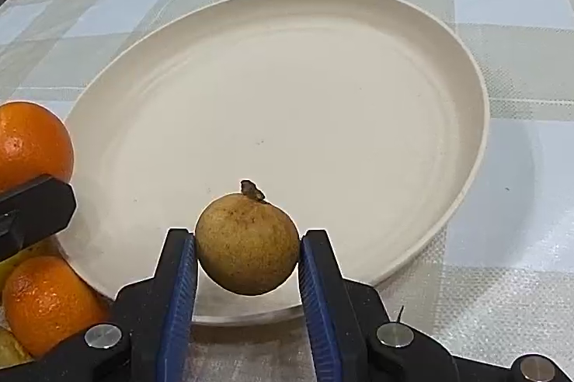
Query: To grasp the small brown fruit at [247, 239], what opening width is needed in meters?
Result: 0.028 m
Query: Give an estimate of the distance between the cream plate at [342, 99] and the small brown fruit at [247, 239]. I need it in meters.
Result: 0.132 m
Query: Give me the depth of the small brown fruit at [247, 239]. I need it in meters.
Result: 0.118 m
